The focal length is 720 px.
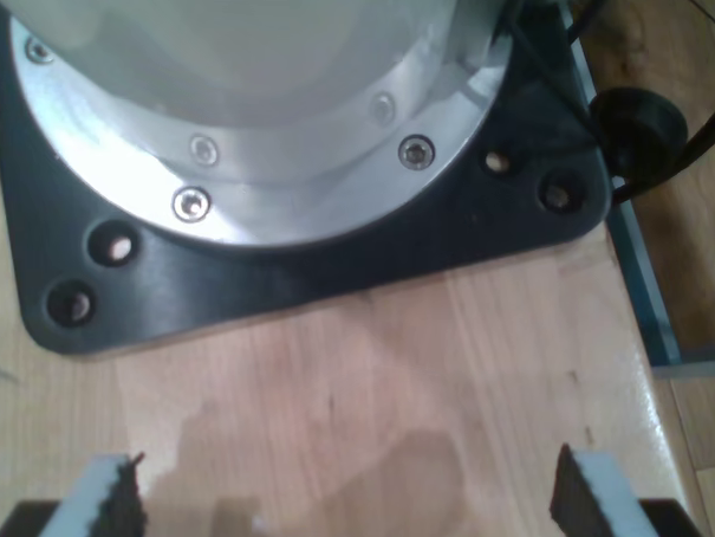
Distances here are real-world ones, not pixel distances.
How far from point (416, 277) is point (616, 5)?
3.091ft

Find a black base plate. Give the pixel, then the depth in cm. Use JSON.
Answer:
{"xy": [294, 270], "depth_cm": 18.0}

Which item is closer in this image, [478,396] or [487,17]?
[487,17]

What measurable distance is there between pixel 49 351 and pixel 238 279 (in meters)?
0.05

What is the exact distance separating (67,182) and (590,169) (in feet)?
0.43

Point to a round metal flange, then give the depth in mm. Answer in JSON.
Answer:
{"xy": [306, 163], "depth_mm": 167}

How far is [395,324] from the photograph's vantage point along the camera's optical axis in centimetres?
18.1

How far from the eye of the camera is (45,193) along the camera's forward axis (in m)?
0.18

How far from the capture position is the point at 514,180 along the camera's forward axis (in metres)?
0.18

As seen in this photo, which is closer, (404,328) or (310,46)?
(310,46)

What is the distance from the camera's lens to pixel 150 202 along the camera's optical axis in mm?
171

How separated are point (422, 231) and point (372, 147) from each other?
2.5 cm

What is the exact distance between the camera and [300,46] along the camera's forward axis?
0.12m

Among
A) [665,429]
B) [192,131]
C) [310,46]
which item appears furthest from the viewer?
[665,429]

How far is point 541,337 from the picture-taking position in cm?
18.0

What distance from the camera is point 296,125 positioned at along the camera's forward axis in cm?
15.3

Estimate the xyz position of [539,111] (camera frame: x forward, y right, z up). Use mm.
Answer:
(185, 47, 40)

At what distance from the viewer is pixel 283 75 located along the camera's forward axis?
12.6 cm

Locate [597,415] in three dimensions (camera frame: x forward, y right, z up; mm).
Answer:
(177, 59, -36)
